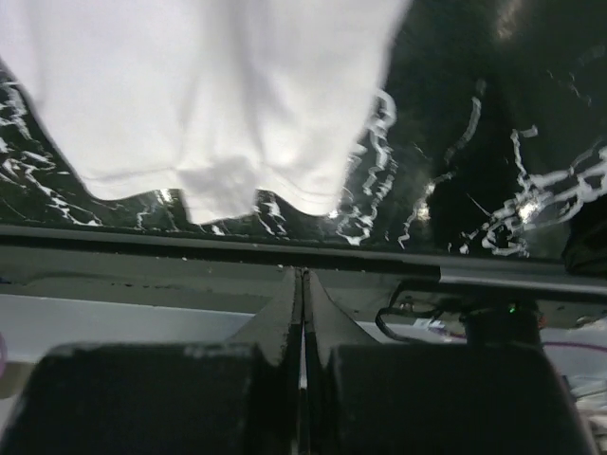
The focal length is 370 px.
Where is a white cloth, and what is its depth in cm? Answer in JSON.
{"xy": [218, 100], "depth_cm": 17.3}
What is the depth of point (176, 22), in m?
0.146
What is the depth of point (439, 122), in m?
0.186
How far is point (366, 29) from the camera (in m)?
0.149
